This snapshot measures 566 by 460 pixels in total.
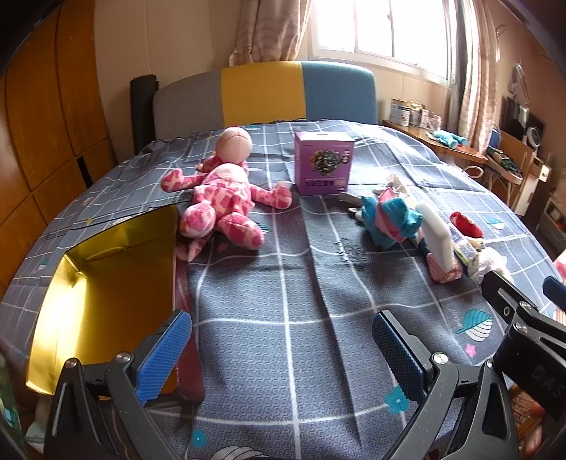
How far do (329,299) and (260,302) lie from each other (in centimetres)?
7.6

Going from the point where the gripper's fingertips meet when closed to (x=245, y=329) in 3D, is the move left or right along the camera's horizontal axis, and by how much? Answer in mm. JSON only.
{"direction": "left", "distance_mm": 36}

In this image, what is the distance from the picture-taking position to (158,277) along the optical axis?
10.57 inches

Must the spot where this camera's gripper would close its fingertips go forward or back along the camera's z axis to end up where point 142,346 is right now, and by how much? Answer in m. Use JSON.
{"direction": "back", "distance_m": 0.060}

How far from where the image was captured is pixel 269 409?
0.489 feet

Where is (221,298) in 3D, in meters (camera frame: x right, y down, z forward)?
(-0.068, 0.059, 0.236)

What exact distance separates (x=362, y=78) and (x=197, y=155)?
854 millimetres

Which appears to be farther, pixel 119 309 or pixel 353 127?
pixel 353 127

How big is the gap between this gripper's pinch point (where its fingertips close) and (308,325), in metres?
0.103

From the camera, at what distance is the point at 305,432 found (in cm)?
13.1

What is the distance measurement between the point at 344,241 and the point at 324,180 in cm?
14.0

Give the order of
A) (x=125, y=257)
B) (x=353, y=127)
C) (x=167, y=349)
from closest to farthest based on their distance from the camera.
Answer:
(x=167, y=349) → (x=125, y=257) → (x=353, y=127)

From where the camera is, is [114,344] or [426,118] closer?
[114,344]

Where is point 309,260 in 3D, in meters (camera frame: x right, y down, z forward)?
(0.038, 0.018, 0.286)

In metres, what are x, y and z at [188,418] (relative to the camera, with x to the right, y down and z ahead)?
(-0.085, 0.159, 0.140)

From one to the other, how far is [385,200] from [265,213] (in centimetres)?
20.5

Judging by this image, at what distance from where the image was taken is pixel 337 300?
0.743 feet

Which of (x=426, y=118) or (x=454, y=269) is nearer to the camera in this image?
(x=454, y=269)

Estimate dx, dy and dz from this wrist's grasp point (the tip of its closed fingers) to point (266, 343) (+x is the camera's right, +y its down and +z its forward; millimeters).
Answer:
(-14, 60, 68)

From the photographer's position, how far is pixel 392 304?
0.219m

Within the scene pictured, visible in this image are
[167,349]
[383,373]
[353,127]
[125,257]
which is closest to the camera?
[167,349]

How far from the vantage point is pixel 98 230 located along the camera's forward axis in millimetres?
391

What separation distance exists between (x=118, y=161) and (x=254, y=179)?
1.303 meters

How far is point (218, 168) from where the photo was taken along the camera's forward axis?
1.032 ft

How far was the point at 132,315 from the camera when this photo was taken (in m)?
0.225

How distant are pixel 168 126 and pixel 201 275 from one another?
0.955 m

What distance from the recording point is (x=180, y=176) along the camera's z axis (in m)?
0.319
